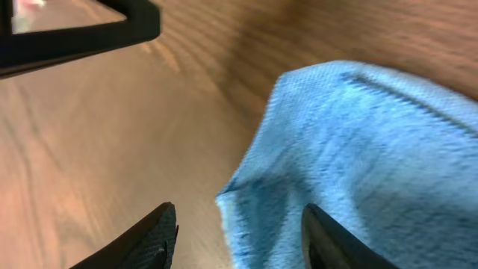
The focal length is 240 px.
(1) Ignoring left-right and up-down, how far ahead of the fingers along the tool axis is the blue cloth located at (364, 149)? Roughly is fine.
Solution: 55 mm
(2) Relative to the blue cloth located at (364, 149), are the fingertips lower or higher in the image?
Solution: Lower
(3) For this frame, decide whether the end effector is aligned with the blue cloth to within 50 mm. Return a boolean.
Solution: False
